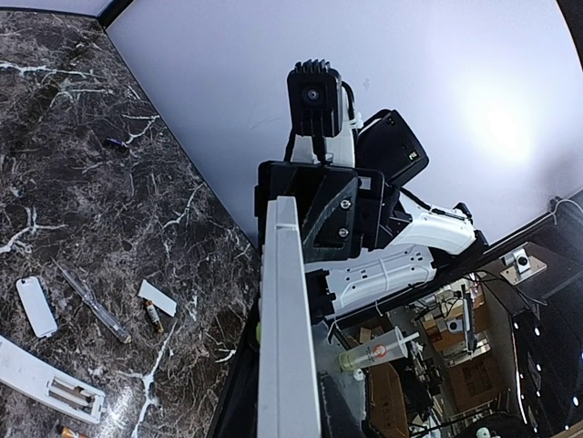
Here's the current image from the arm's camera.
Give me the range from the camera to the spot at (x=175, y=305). 41.0 cm.
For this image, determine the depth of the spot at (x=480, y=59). 52.0 cm.
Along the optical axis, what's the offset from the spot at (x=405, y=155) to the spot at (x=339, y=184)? -7.6 cm.
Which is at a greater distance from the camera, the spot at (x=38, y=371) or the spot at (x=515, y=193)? The spot at (x=515, y=193).
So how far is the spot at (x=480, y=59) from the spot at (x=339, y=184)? 59.4 cm.
